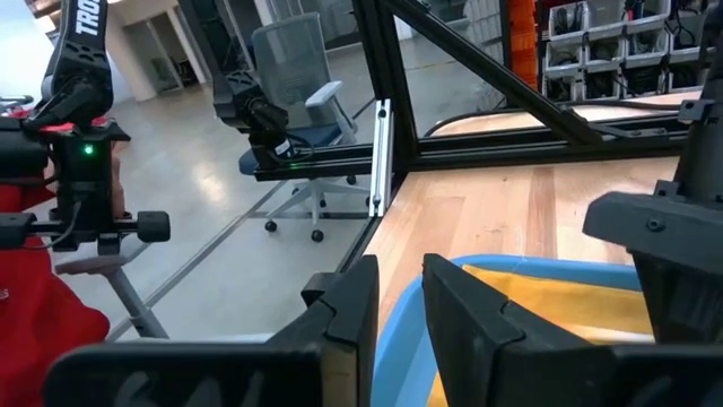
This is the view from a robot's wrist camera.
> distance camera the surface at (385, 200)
17.6 inches
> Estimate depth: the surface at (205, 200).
115.7 inches
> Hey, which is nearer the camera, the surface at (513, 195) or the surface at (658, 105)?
the surface at (513, 195)
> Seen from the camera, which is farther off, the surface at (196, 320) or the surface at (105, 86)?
the surface at (196, 320)
